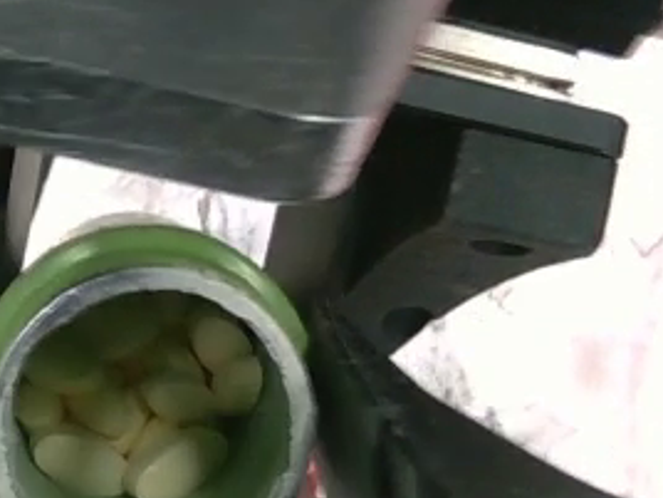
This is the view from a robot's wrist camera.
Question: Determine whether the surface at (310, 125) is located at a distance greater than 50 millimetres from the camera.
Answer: yep

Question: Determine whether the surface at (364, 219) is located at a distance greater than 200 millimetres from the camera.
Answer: nope

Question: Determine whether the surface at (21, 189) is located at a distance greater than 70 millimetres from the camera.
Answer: yep

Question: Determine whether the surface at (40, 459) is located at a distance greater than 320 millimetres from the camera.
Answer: nope

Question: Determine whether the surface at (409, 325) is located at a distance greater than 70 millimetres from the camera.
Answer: yep

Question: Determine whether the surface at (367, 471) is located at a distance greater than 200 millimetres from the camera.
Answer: nope

